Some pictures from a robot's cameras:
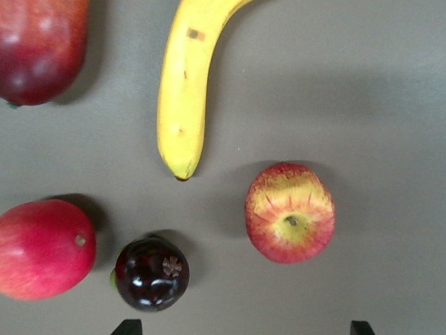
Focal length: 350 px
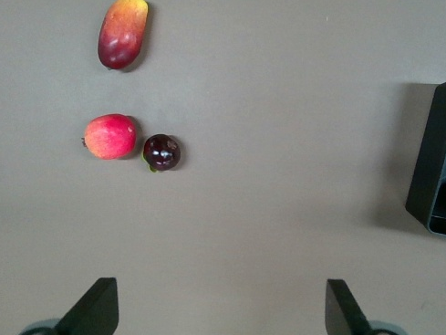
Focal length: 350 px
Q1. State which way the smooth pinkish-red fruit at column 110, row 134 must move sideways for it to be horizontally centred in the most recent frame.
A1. right

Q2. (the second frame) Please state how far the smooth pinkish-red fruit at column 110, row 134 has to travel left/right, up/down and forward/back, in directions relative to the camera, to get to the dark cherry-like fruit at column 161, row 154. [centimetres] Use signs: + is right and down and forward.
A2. [7.6, 3.1, 1.7]

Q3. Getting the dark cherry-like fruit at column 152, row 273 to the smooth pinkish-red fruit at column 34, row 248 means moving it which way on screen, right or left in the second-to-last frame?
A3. left

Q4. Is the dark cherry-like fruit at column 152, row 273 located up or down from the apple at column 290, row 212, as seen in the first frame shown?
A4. down

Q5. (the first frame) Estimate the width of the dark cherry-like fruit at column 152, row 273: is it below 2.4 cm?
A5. no

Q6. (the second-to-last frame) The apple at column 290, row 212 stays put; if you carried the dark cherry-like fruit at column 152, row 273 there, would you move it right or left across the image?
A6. right

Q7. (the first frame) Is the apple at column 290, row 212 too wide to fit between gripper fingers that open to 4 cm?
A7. yes

